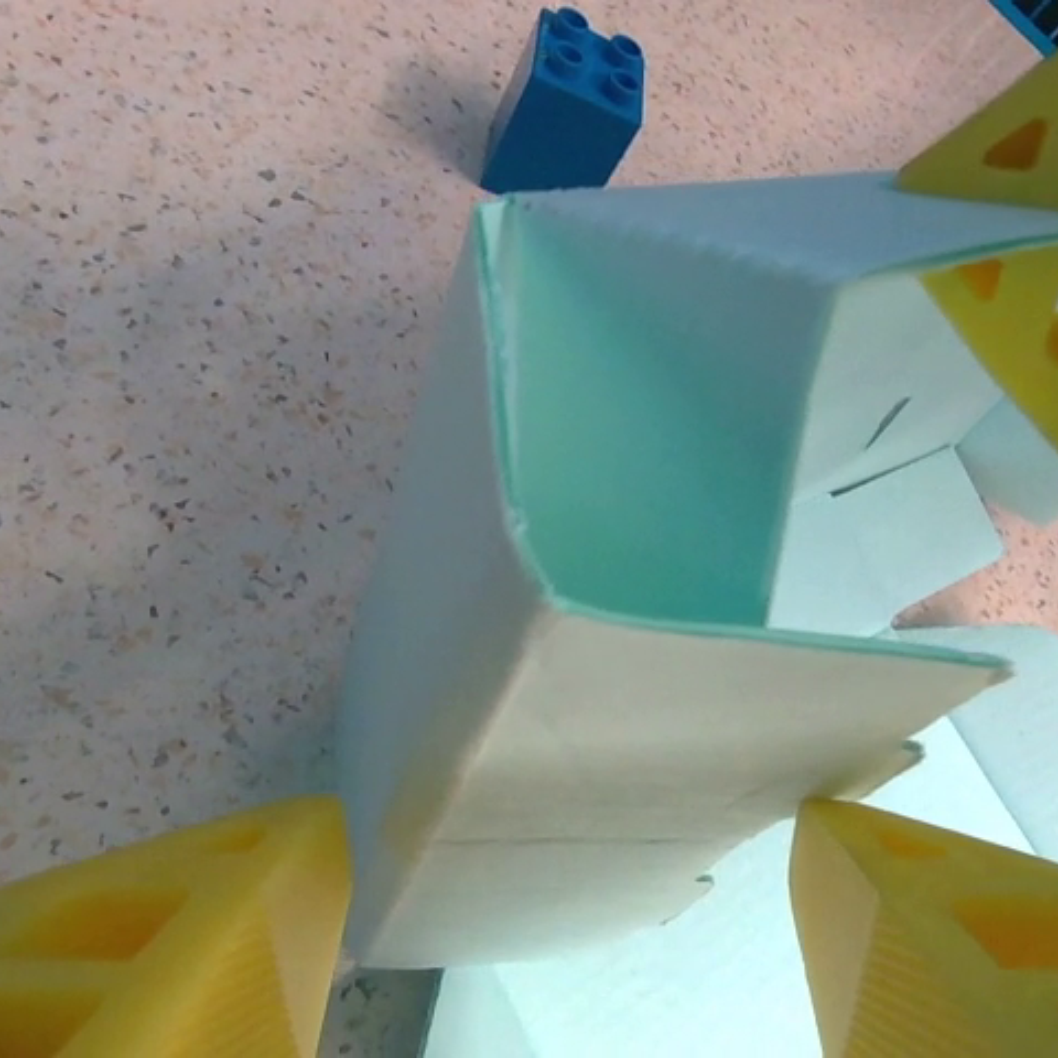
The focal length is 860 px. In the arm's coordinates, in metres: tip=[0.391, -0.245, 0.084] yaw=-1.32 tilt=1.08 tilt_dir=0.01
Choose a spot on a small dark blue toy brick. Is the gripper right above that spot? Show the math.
Small dark blue toy brick: at (569, 100)
Spot straight below the gripper: (569, 843)
Offset right in the image: about 0.011 m
Offset up in the image: about 0.188 m
Image right, in the arm's axes = (cos(yaw), sin(yaw)) = (cos(-1.32), sin(-1.32)) = (0.248, -0.969)
Image up, in the arm's axes = (-sin(yaw), cos(yaw)) = (0.969, 0.248)
Move = offset right * image right + offset up * image up = 0.011 * (0.248, -0.969) + 0.188 * (0.969, 0.248) = (0.185, 0.036) m
New position = tip + move = (0.391, -0.245) + (0.185, 0.036) = (0.576, -0.209) m
Length of the move = sqrt(0.185^2 + 0.036^2) = 0.188 m
Lined up (within 0.02 m)? 0.188 >= 0.02, so no
